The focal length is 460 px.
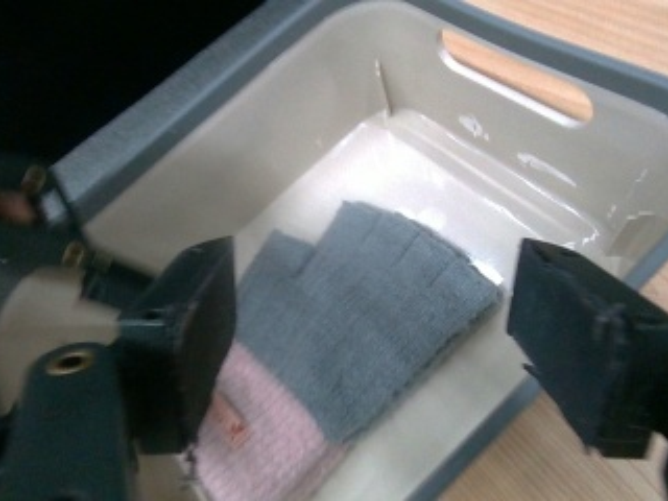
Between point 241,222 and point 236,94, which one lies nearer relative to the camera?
point 236,94

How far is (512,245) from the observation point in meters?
0.233

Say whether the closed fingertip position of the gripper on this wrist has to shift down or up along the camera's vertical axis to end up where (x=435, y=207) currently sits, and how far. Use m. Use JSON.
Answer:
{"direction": "up", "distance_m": 0.030}

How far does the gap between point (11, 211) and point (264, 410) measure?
11.9cm

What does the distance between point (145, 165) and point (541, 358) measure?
199mm

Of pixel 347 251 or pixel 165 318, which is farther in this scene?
pixel 347 251

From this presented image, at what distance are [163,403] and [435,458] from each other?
162mm

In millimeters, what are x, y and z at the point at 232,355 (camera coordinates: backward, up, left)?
(-211, -49, 47)

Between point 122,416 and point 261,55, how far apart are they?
0.208m

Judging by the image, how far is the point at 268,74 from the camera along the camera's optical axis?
0.234 meters

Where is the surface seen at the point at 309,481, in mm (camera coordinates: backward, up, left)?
(-186, -95, 10)

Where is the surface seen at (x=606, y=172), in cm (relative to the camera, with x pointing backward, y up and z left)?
(-19.6, 3.4, -11.8)

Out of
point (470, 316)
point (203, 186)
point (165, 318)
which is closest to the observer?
point (165, 318)

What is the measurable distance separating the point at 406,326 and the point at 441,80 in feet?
0.437

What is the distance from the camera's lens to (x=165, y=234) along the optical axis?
251 mm

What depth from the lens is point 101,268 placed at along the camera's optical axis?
125 mm

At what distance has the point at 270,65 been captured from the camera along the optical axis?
0.763 ft

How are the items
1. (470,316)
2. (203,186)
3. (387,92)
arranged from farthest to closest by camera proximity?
1. (387,92)
2. (203,186)
3. (470,316)

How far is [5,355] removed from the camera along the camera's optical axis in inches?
8.04

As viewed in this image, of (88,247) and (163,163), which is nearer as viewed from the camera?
(88,247)

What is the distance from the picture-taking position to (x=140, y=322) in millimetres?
67

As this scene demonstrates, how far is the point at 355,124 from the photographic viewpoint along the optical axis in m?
0.292

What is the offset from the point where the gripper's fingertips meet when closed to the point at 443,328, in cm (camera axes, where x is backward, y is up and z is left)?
(-8.9, -2.8, -4.1)

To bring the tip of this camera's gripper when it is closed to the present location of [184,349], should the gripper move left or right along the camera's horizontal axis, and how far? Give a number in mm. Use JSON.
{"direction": "left", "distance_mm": 31}

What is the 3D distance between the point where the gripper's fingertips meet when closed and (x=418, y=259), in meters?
0.111

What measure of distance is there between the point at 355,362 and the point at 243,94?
144 mm

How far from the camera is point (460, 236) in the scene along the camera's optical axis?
0.796ft
